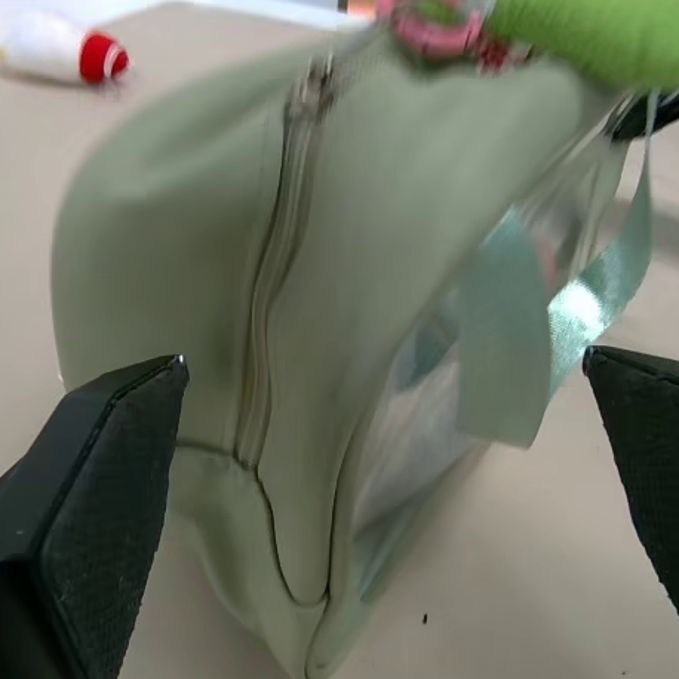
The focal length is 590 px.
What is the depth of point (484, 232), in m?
0.10
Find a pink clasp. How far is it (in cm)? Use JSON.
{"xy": [436, 42], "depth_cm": 11.3}
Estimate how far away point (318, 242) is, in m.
0.10
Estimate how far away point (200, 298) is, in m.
0.11
